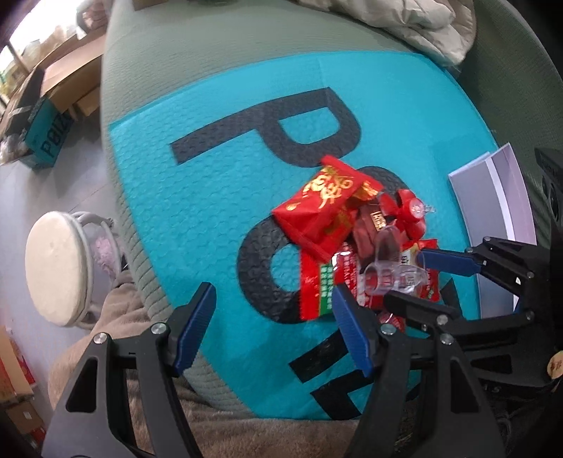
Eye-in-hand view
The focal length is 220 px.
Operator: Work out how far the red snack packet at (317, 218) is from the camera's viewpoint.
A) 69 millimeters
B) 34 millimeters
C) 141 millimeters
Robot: C
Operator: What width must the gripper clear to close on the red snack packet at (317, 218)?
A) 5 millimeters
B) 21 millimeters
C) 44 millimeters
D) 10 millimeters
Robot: C
